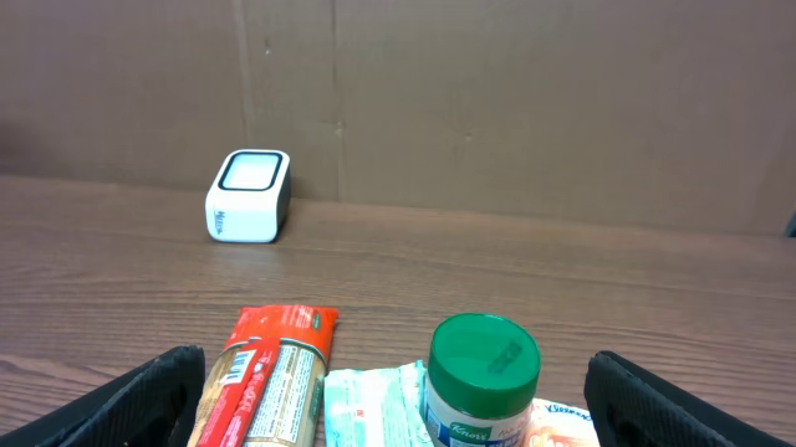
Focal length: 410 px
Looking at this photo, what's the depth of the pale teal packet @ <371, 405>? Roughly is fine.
27cm
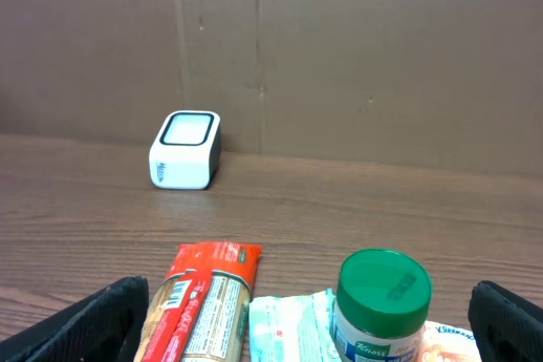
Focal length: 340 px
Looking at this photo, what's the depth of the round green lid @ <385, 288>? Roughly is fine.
23cm
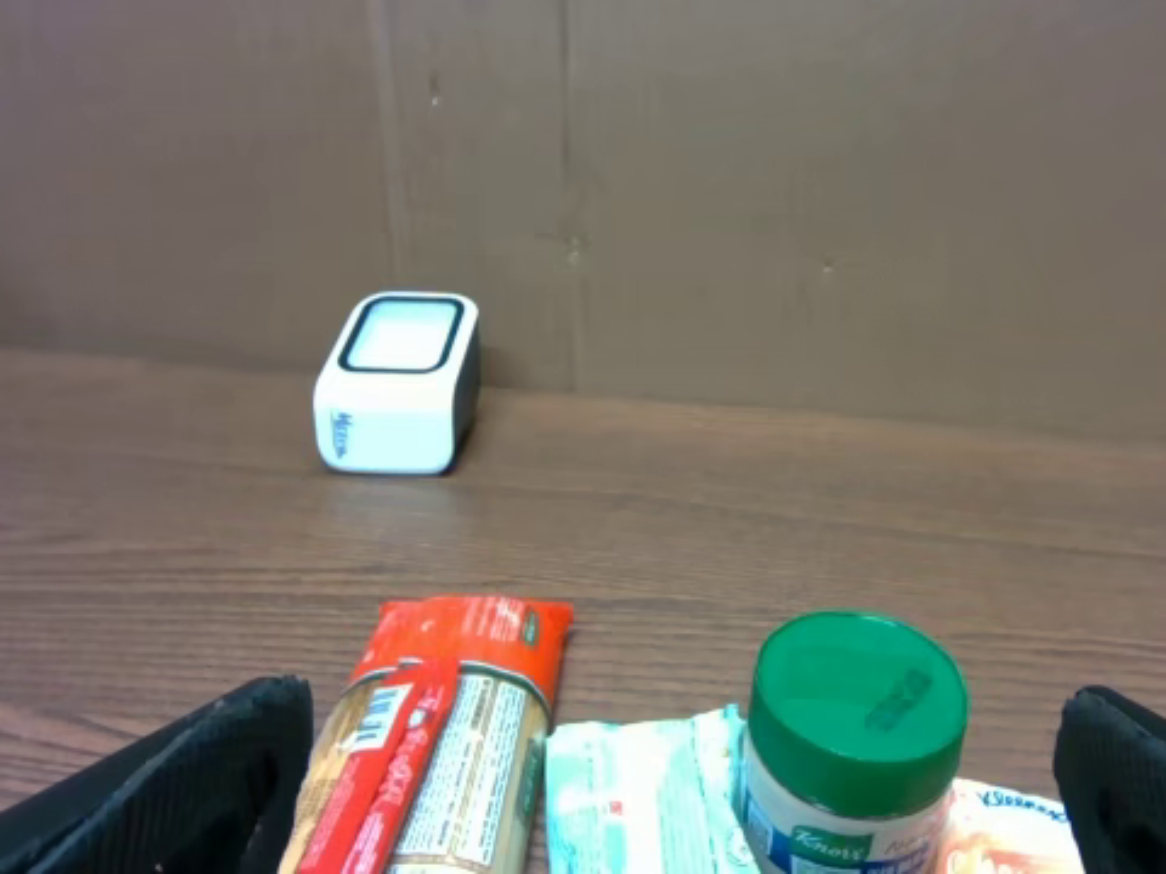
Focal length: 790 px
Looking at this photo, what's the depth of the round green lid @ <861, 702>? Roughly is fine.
23cm
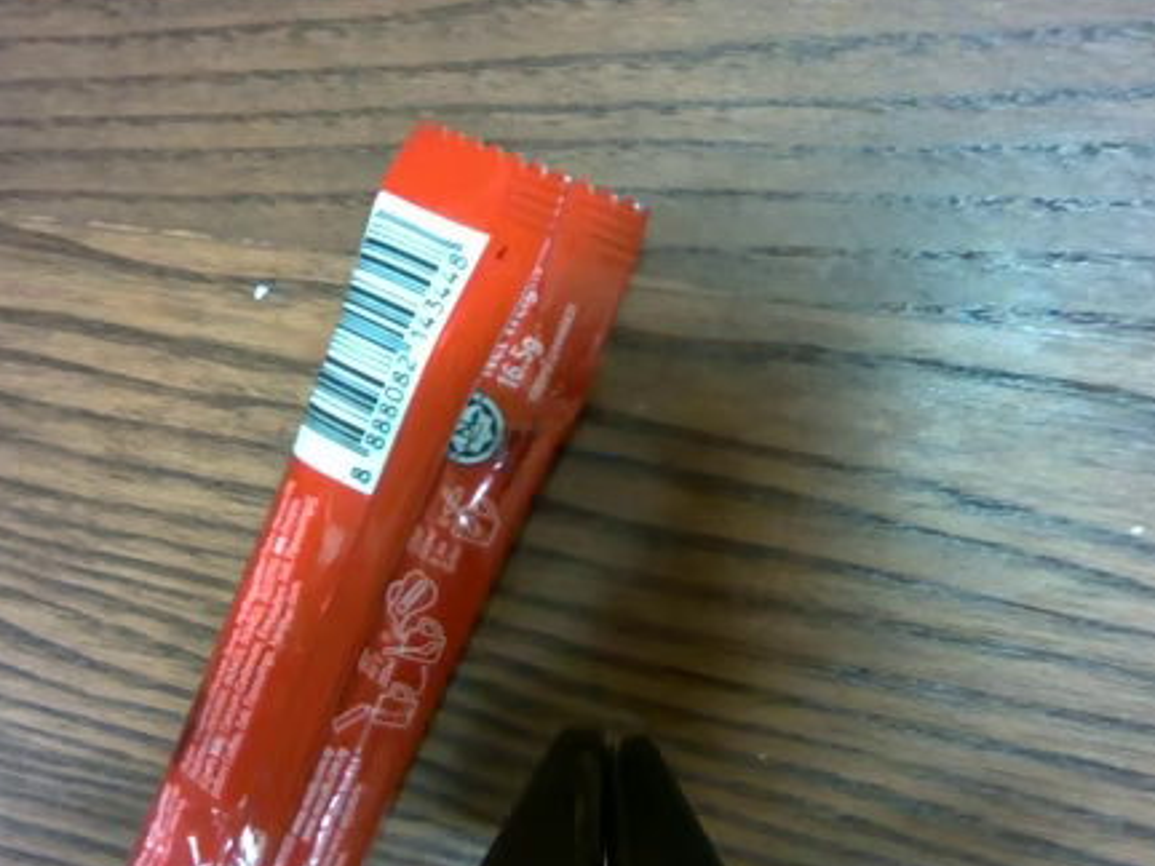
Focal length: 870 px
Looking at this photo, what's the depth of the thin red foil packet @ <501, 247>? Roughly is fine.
10cm
